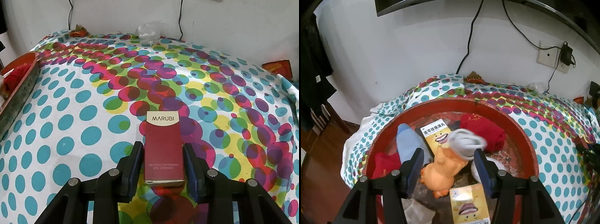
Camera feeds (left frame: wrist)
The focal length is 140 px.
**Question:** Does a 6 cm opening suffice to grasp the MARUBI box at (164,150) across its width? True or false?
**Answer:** true

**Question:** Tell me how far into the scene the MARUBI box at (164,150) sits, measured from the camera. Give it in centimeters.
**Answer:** 9.5

